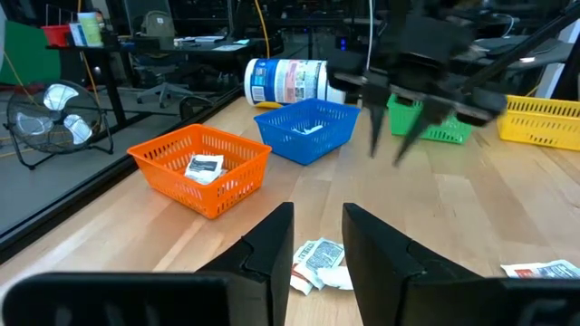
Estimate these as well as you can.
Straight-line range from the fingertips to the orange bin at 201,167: 30.5 centimetres.
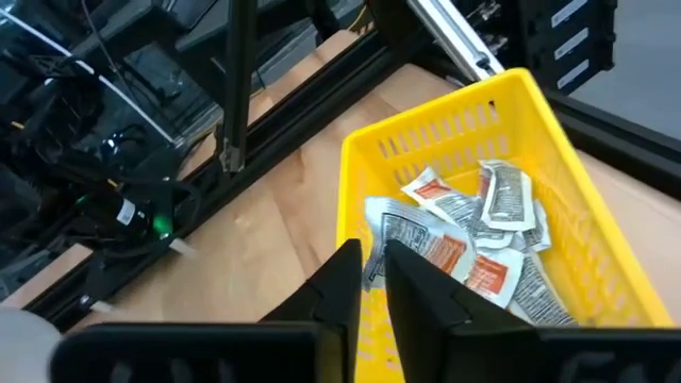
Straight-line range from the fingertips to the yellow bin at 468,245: 9.3 centimetres.
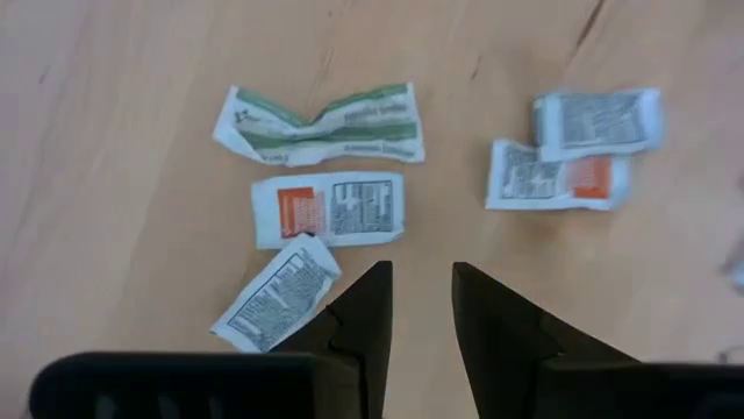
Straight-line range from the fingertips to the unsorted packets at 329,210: 5.3 centimetres.
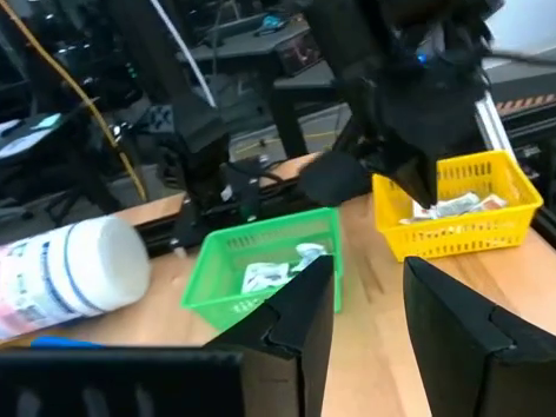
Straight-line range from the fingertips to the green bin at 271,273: 32.7 centimetres.
